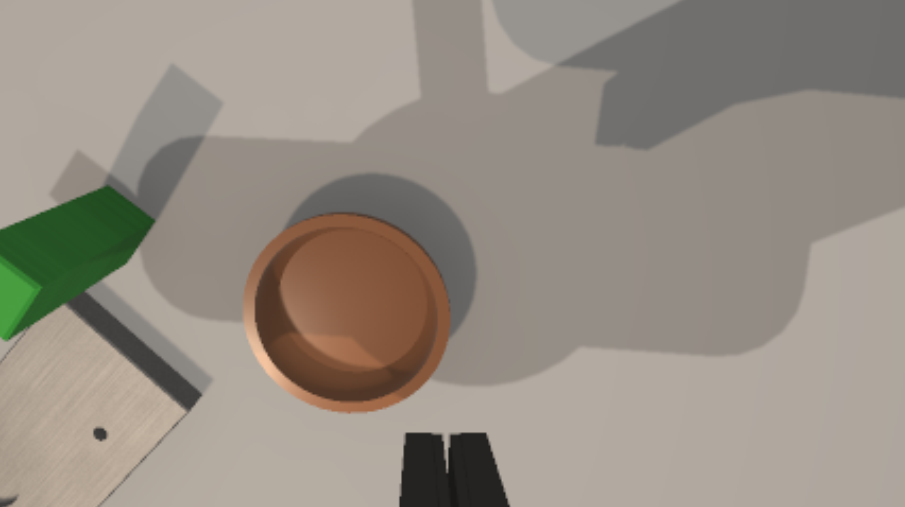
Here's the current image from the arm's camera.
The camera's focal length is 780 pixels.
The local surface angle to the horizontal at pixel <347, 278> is 0 deg.
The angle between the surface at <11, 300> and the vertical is 89 deg.
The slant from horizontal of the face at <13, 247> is 90 deg.
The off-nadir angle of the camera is 17 deg.
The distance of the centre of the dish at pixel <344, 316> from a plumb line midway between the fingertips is 2.8cm.
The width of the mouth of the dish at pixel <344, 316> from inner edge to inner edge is 4.6cm.
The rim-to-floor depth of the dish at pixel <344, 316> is 1.0cm.
